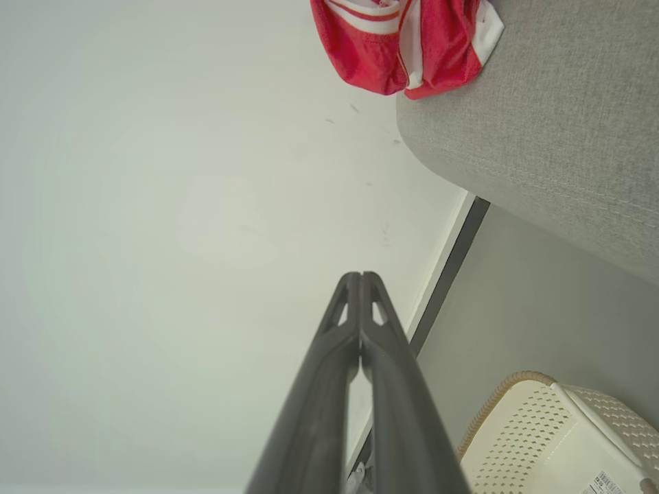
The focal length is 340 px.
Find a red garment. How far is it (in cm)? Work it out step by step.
Position in the image: (411, 45)
Edges: (325, 49), (492, 49)
Size in pixels = 492 - 325 = 167 px
Real size: about 12.1 cm
Distance = focal length * real size / size in pixels = 340 * 12.1 / 167 = 24.6 cm
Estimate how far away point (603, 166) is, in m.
0.167
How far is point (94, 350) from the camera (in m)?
0.686
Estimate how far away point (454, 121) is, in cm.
29.8
